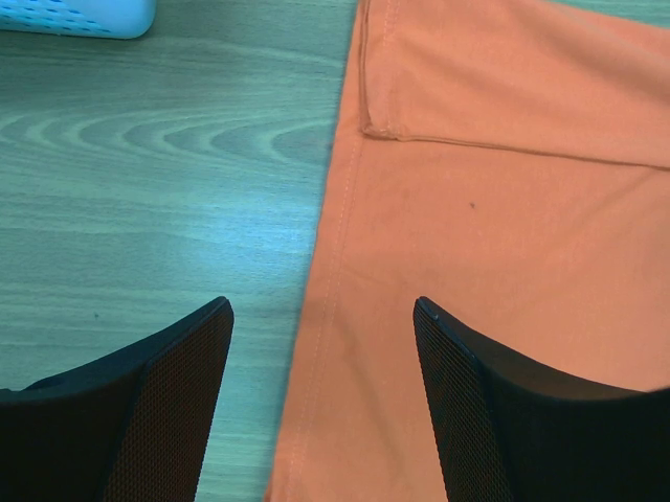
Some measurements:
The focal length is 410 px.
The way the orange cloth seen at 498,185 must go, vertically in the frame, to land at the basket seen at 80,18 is up.
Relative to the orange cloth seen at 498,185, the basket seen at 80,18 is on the left in the image.
